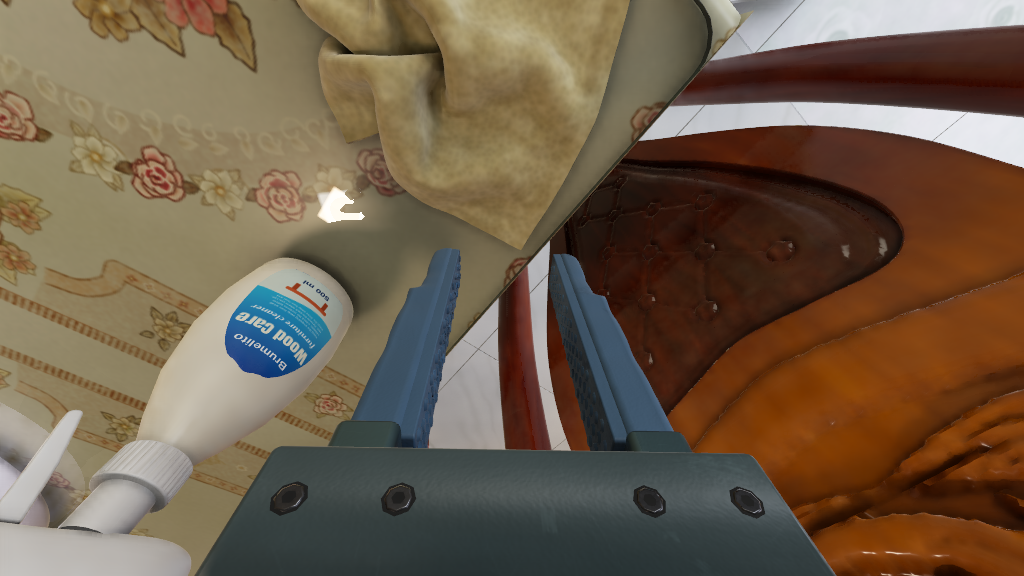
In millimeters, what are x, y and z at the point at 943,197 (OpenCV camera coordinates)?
(225, -47, 192)

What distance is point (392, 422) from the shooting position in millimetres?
74

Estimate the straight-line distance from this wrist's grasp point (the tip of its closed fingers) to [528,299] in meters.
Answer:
0.335

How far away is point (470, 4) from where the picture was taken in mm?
250

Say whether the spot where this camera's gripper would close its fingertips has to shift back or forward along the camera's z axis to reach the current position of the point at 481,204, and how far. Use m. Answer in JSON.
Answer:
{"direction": "forward", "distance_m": 0.156}

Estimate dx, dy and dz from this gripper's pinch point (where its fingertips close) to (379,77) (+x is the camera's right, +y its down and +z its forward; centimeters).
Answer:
(-8.3, -12.8, 7.1)

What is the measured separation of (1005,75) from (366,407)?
0.340m

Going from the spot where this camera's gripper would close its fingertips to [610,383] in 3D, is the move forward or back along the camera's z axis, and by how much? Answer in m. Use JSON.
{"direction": "back", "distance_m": 0.077}

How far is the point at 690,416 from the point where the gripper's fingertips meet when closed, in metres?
0.165

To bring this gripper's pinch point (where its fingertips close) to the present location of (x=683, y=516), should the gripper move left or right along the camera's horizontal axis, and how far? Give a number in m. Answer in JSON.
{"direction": "right", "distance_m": 0.028}

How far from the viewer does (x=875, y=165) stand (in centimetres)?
22.3

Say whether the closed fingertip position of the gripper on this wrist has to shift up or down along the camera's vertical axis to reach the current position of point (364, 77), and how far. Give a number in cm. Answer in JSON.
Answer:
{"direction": "up", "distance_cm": 12.9}

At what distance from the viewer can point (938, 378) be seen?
16.2cm

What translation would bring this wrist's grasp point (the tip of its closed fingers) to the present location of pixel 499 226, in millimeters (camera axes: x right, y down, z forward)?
(-8, -47, 166)

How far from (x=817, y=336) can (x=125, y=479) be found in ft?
1.198

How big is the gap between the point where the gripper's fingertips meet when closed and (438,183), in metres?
0.155

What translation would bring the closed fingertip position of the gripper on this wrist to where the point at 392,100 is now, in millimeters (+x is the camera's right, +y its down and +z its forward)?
(-77, -117, 79)

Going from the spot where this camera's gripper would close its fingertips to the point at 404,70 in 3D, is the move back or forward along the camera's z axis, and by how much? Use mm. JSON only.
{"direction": "forward", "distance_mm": 77}

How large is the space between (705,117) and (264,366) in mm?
1171

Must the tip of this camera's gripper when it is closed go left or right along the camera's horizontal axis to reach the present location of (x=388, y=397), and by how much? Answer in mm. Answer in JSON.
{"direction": "left", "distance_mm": 25}
